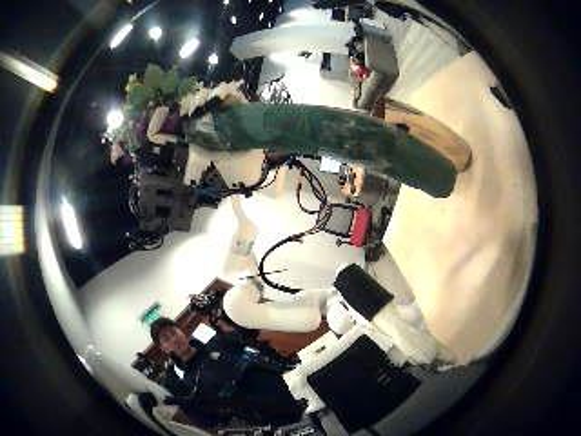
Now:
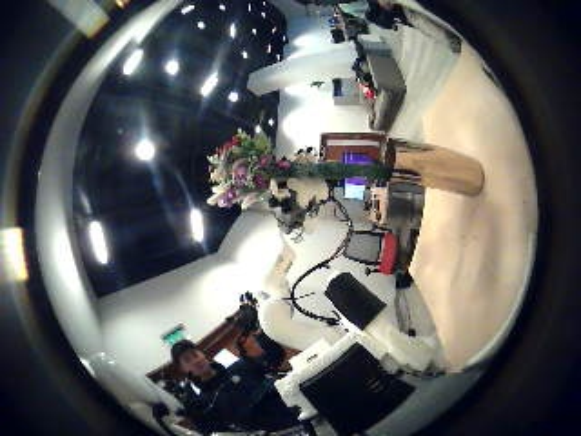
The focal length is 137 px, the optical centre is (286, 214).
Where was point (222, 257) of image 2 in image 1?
[193, 229]
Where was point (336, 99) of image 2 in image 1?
[323, 72]
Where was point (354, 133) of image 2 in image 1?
[336, 108]
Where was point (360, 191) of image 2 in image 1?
[337, 165]
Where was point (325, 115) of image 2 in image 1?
[309, 87]
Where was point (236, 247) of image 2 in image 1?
[207, 219]
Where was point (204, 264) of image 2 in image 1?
[175, 237]
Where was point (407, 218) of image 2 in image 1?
[380, 195]
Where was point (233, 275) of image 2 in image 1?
[205, 246]
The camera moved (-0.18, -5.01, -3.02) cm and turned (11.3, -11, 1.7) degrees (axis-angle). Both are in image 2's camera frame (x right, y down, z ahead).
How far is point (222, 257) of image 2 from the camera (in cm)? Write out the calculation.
Same point in image 1: (193, 229)
Lens distortion: too large to triangulate
Depth by eye ≈ 259.4 cm
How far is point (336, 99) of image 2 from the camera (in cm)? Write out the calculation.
Same point in image 1: (323, 72)
Lens distortion: too large to triangulate
Depth by eye ≈ 285.2 cm
